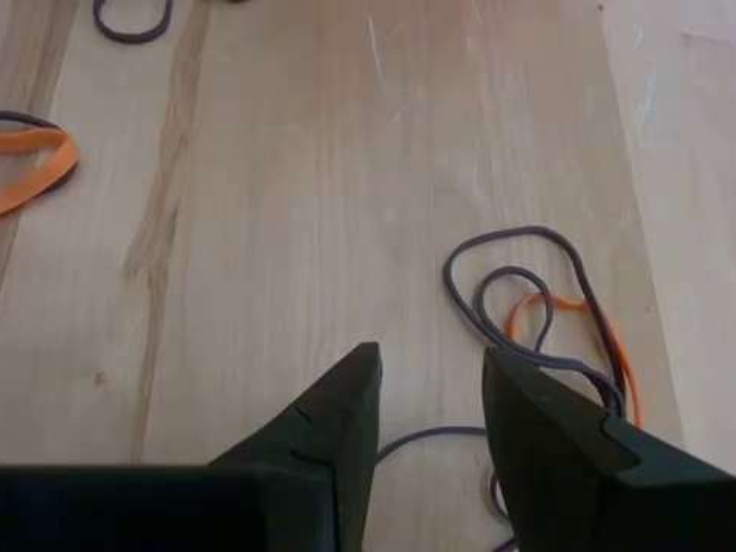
Between point (454, 23) and point (141, 269), the object deeper in the scene is point (454, 23).
Point (477, 289) is at a depth of 184 millimetres.
Seen from the camera, point (261, 301) lies at a depth of 169 millimetres.
Point (477, 382) sits 172 millimetres from the camera.
From the viewpoint of this photo, point (354, 100) is 204 millimetres away.
